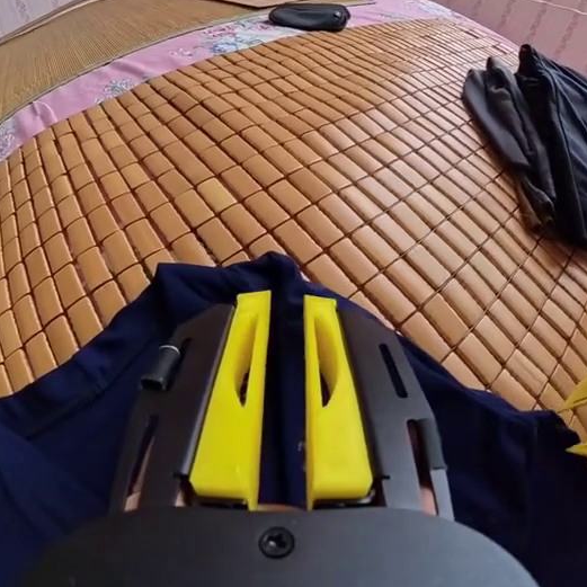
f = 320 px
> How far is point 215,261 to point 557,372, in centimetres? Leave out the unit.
30.4
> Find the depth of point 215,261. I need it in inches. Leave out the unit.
9.6
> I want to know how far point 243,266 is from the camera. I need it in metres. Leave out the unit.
0.221
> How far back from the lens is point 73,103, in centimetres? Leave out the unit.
34.9
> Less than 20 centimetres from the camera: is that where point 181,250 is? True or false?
False
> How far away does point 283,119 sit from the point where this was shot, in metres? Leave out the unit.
0.325
